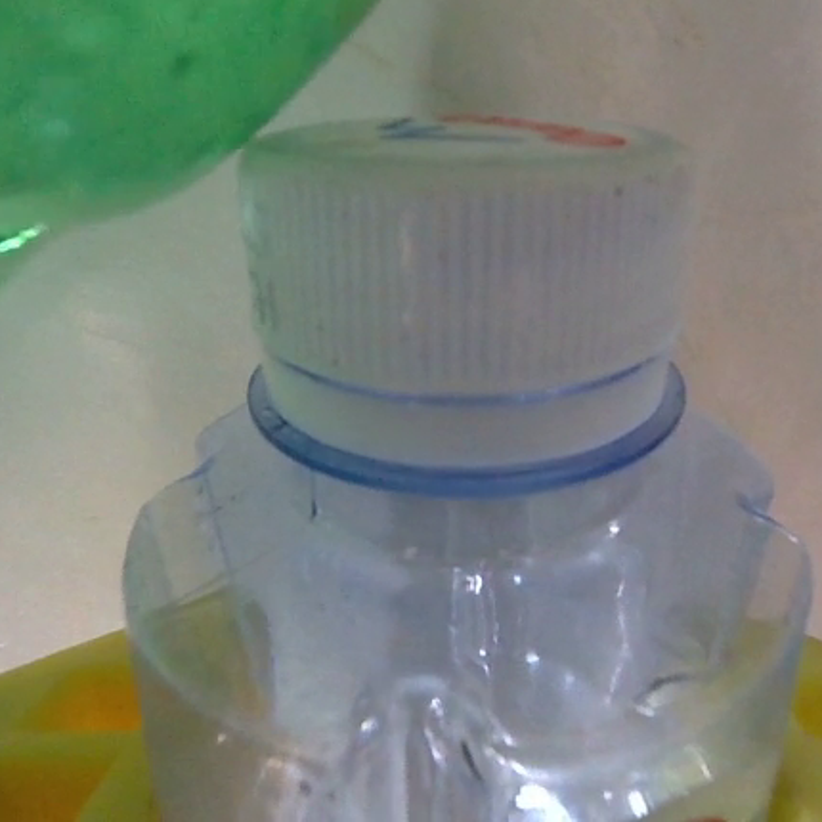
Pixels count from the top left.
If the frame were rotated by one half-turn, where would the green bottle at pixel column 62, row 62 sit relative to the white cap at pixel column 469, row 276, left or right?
right
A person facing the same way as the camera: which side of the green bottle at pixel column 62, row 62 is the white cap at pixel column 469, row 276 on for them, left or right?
right
